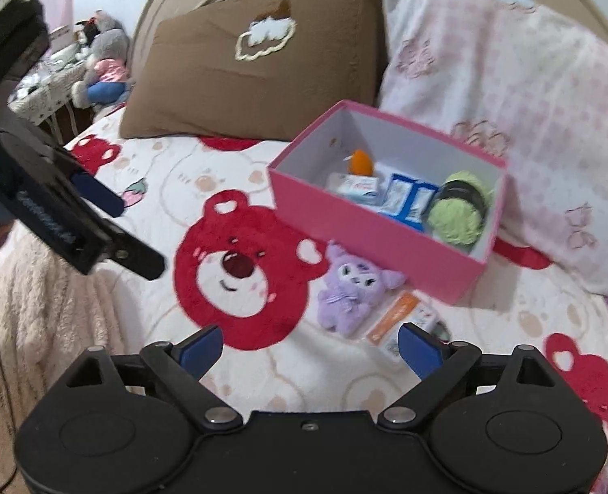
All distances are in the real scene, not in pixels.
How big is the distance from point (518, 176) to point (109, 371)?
1.676 feet

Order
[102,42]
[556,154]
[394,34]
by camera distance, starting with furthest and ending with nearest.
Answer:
[102,42] → [394,34] → [556,154]

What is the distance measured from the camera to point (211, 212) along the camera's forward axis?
481 mm

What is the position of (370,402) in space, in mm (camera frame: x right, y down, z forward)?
(73, 172, 297)

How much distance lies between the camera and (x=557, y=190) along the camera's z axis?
331 millimetres

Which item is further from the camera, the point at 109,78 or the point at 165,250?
the point at 109,78

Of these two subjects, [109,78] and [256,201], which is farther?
[109,78]

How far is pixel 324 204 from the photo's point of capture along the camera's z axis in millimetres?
358

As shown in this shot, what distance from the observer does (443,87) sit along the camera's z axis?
1.264ft

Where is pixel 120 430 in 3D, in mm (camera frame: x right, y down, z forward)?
(-36, 36, 43)

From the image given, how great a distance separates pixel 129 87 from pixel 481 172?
1.25 meters

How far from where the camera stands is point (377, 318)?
360mm

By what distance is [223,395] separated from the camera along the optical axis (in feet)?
1.01

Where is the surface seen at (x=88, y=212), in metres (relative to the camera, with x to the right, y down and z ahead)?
(-0.097, -0.016, 0.110)

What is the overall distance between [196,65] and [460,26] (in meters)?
0.53

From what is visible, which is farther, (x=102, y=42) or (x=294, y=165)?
(x=102, y=42)

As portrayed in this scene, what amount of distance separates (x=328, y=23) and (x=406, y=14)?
0.13 meters

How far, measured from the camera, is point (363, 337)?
34.6cm

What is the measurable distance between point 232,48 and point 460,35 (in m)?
0.44

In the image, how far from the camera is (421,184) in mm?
460

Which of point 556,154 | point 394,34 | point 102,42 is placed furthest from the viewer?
point 102,42

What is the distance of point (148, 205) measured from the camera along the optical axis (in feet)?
1.66

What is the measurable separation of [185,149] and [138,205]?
167 mm
